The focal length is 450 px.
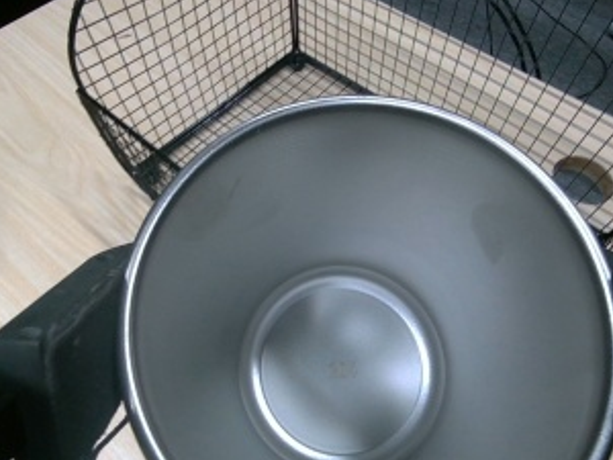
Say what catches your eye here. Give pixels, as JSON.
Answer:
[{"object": "round steel bowl", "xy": [370, 293]}, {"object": "black wire-mesh basket", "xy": [293, 78]}]

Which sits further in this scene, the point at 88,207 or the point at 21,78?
the point at 21,78

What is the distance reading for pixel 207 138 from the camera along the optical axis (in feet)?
1.271

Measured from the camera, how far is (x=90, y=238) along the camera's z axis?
0.352 metres

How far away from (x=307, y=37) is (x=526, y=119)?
9.04 inches

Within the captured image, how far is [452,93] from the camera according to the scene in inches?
16.43

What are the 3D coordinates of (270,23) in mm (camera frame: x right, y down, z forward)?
(-38, -219, 472)

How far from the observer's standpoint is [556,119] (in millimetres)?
396

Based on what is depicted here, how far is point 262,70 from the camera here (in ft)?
1.413

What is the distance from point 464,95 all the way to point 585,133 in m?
0.110

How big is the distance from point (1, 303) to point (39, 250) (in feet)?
0.153

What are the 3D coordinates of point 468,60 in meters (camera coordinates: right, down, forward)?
(0.162, -0.169, 0.437)

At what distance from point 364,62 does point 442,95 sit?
0.083 metres

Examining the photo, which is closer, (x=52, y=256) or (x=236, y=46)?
(x=52, y=256)

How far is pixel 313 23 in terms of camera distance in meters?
0.469

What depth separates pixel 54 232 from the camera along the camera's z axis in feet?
1.175

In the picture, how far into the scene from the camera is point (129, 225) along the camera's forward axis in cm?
35.5
